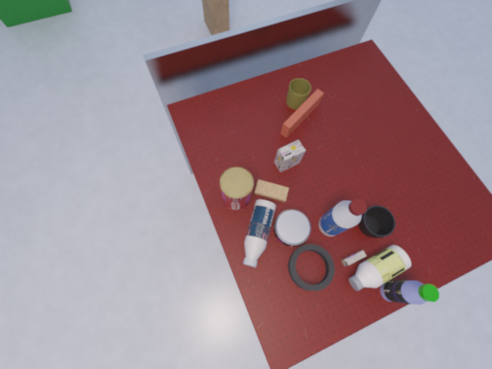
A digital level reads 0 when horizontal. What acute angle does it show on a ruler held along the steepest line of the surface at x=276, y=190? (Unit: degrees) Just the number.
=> 0
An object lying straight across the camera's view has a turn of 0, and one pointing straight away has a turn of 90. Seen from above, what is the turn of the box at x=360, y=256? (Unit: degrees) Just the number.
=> 24
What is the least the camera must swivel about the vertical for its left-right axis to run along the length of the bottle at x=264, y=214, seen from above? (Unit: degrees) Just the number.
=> 74
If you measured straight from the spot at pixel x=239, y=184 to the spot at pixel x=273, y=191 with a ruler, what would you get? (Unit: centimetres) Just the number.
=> 13
